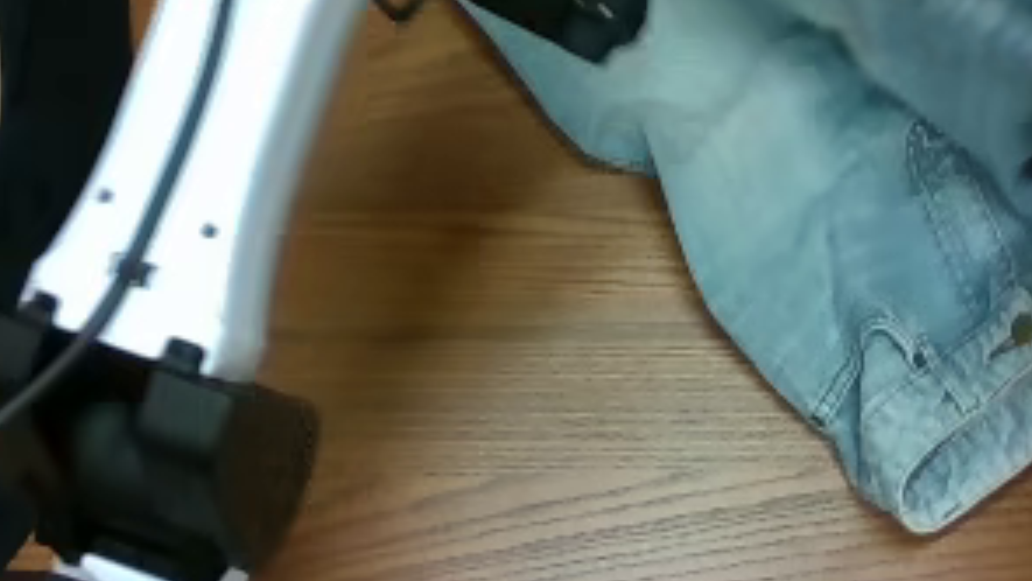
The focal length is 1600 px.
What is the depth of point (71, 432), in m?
0.532
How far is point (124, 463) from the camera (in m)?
0.529
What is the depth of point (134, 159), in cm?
48.5
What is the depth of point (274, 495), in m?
0.544
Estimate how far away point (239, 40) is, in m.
0.485
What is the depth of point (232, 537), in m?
0.514
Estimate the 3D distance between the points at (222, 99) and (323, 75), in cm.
4.3
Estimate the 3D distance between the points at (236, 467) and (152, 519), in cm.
6.2
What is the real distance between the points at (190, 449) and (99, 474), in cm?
8.0
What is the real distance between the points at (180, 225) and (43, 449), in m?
0.091
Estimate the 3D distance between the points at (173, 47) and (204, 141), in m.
0.032
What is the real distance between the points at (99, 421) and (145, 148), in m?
0.104
